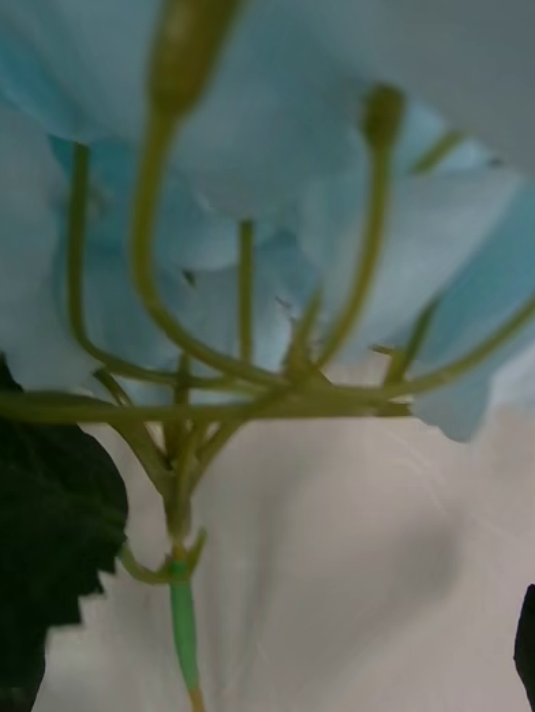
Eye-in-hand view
1. what depth is the point at <298, 490> at
A. 3 inches
B. 1 inch
C. 5 inches
D. 2 inches
C.
2. Distance from the point at <74, 643> to the point at <389, 558>?
A. 2 inches
B. 3 inches
B.
3. camera to the point at <523, 704> distance pls
A. 11 inches
B. 5 inches
B.
4. what is distance of the point at <389, 558> to the camera
A. 2 inches
B. 1 inch
C. 3 inches
D. 5 inches
D.
5. Is the point at <105, 693> in excess of 2 inches from the lens?
A. No
B. Yes
B.
6. How far off is the point at <202, 539> from whoever took this picture?
A. 5 inches
B. 3 inches
C. 1 inch
D. 10 inches
A.
